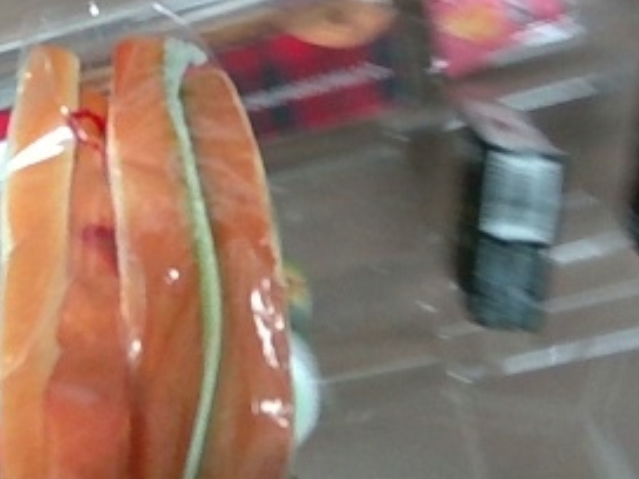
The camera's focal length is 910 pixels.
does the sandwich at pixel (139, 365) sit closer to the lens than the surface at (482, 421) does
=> yes
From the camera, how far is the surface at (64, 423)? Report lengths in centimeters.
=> approximately 11.1cm
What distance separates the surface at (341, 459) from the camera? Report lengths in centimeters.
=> approximately 55.6cm
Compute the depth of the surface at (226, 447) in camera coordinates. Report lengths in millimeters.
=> approximately 114mm
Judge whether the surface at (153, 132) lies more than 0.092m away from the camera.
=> yes
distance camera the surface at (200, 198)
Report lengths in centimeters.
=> approximately 12.9cm
